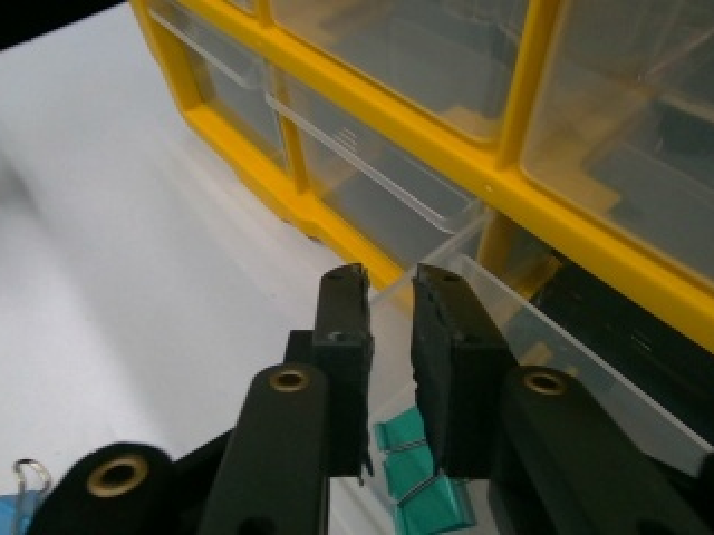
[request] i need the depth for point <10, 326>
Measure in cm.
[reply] 26.1
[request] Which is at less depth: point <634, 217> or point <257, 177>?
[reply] point <634, 217>
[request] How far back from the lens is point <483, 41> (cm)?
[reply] 12.6
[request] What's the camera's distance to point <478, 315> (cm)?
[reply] 8.6
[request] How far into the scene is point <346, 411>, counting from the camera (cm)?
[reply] 7.7
